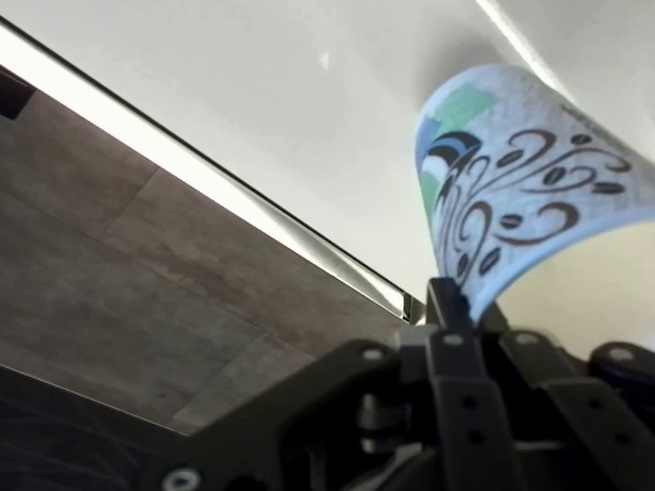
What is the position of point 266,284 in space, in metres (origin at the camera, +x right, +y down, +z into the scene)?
(-0.150, 0.098, 1.412)

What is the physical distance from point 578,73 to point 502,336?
0.17m

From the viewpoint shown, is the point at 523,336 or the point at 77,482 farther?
the point at 77,482

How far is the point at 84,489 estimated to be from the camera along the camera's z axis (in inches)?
59.27

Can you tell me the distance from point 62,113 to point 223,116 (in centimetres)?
100.7

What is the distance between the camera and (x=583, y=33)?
242 millimetres

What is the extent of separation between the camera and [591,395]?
0.318 feet

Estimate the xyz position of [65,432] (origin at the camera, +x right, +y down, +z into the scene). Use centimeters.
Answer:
(-68.9, 49.4, 152.6)

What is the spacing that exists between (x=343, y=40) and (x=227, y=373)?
4.699 feet

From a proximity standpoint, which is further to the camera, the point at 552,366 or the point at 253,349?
the point at 253,349

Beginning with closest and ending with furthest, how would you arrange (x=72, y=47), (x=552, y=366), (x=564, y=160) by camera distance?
(x=552, y=366), (x=564, y=160), (x=72, y=47)

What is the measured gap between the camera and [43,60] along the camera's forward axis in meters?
0.23

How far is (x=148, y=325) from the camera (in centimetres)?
143.9

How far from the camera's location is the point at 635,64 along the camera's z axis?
0.832 feet

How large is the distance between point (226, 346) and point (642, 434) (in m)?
1.48

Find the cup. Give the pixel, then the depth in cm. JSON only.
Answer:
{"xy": [535, 179], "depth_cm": 14.3}

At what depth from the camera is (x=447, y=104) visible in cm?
20.7

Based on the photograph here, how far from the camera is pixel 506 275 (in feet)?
0.44
